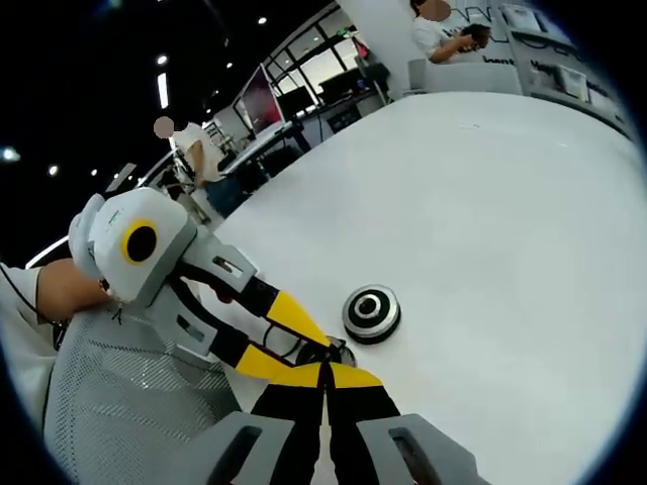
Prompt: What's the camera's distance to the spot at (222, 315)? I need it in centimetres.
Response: 25.1 centimetres

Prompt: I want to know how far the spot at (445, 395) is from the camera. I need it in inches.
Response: 3.9 inches

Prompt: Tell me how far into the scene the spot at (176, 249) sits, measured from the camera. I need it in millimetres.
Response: 120 millimetres

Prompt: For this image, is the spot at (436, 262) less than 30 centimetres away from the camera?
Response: yep

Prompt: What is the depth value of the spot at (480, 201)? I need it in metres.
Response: 0.183 metres

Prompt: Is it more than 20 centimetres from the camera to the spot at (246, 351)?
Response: nope

